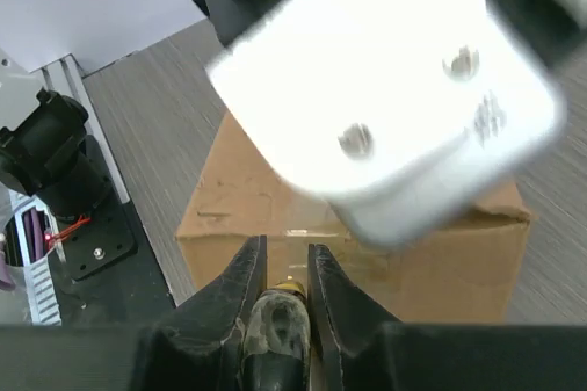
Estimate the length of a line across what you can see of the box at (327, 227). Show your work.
Actual size ≈ 16.7 cm
Edges: (193, 195), (516, 274)
Apparent size = √((516 − 193)² + (274 − 195)²) = 333 px
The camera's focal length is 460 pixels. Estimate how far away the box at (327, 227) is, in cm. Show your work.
Distance = focal length × actual size / apparent size = 460 × 16.7 / 333 = 23.1 cm
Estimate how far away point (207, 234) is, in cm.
21.1
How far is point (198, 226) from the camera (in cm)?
21.5
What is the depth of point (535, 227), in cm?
38.7
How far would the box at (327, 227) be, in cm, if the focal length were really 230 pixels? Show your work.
Distance = focal length × actual size / apparent size = 230 × 16.7 / 333 = 11.5 cm
